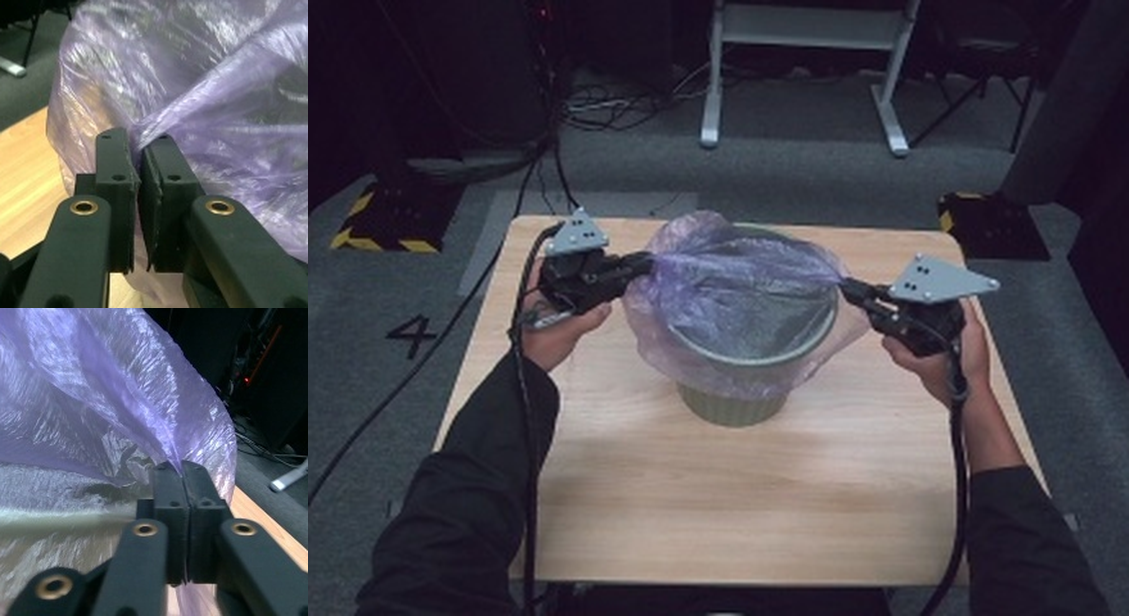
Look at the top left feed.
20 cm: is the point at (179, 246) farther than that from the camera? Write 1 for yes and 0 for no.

0

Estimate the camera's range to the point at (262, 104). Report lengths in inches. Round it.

6 in

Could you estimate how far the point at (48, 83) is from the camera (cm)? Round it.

170 cm

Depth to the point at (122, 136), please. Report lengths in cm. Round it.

11 cm

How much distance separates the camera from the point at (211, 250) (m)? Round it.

0.07 m

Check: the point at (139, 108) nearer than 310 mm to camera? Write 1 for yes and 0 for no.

1

